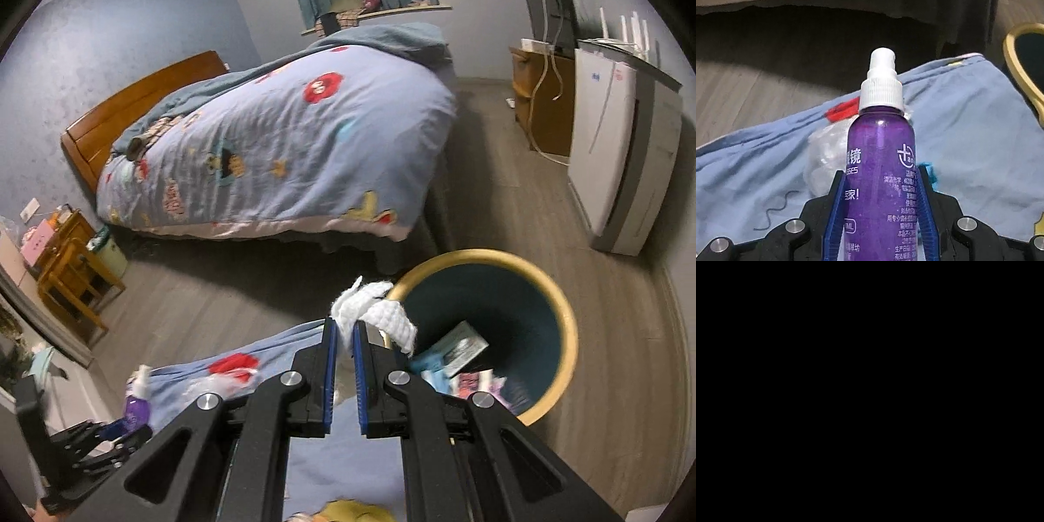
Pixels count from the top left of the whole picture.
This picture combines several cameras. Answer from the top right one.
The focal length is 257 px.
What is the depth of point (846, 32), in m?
0.743
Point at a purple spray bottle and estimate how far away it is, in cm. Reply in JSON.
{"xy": [881, 213], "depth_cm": 9.4}
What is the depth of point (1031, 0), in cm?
108.2
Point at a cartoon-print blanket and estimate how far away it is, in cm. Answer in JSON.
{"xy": [999, 171], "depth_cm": 26.7}
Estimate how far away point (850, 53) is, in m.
0.695
